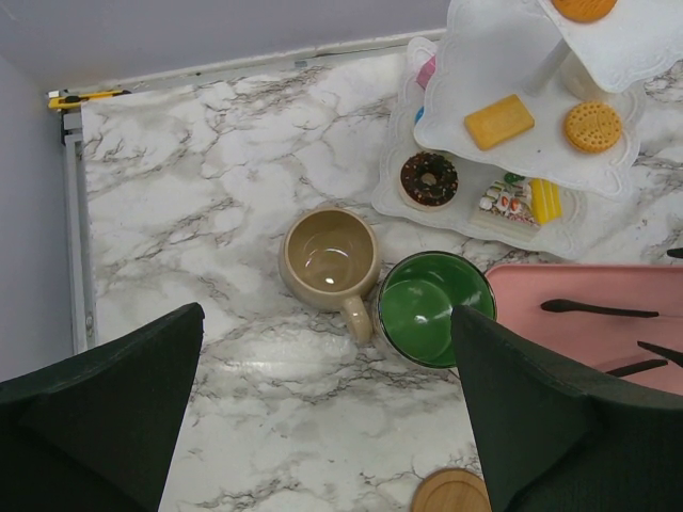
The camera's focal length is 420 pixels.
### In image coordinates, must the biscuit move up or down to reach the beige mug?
down

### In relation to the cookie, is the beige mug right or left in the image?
left

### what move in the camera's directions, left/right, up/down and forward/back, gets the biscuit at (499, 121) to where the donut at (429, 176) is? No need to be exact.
left 4 centimeters; down 3 centimeters; forward 11 centimeters

